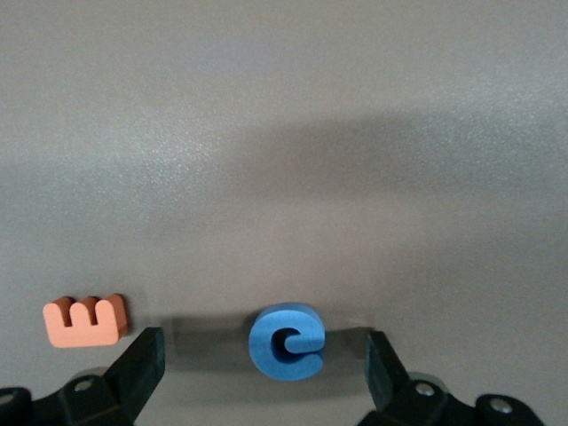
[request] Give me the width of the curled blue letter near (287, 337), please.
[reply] 3.1 centimetres
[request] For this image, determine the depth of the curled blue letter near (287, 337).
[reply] 14.1 centimetres
